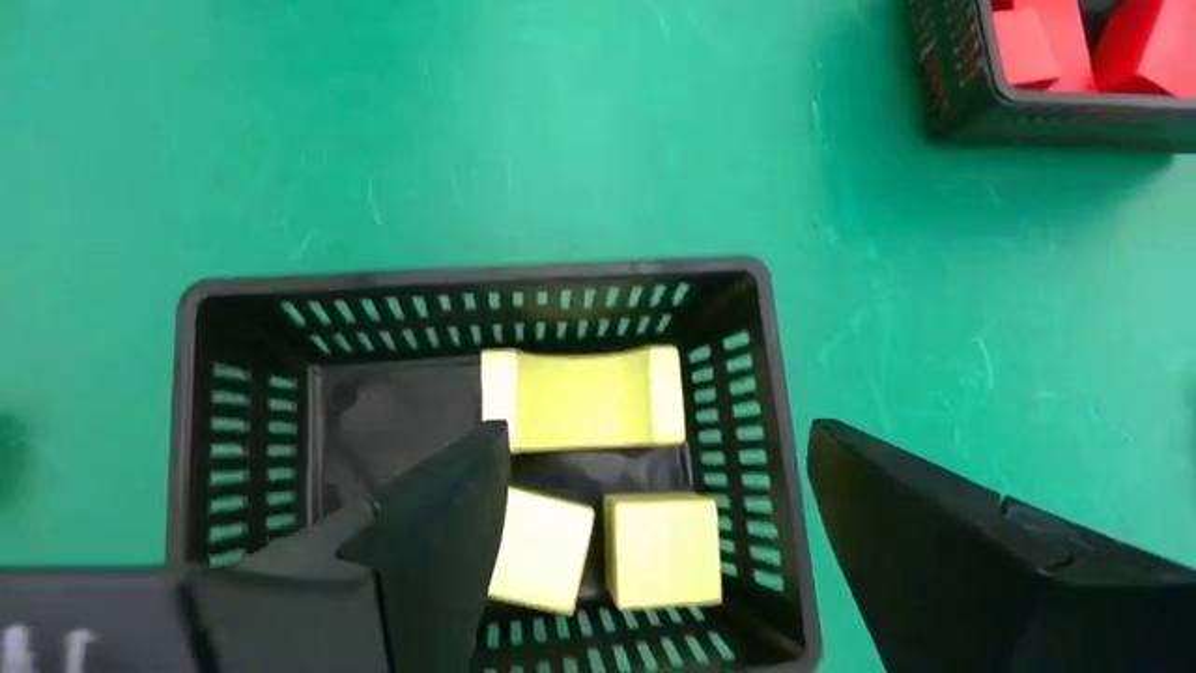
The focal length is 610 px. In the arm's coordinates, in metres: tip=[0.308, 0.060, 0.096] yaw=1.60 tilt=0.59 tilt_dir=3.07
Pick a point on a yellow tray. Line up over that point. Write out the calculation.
Yellow tray: pixel (587, 402)
Where the gripper would land: (616, 460)
Gap right in the image ~ -0.011 m
Gap up in the image ~ 0.015 m
Image right, in the arm's axes = (cos(yaw), sin(yaw)) = (cos(1.60), sin(1.60)) = (-0.029, 1.000)
Image up, in the arm's axes = (-sin(yaw), cos(yaw)) = (-1.000, -0.029)
Move = gap right * image right + gap up * image up = -0.011 * (-0.029, 1.000) + 0.015 * (-1.000, -0.029) = (-0.015, -0.011) m
New position = tip + move = (0.308, 0.060) + (-0.015, -0.011) = (0.293, 0.049) m
Length of the move = sqrt((-0.015)**2 + (-0.011)**2) = 0.019 m
Lined up before moving (within 0.02 m)? 0.019 < 0.02, so yes
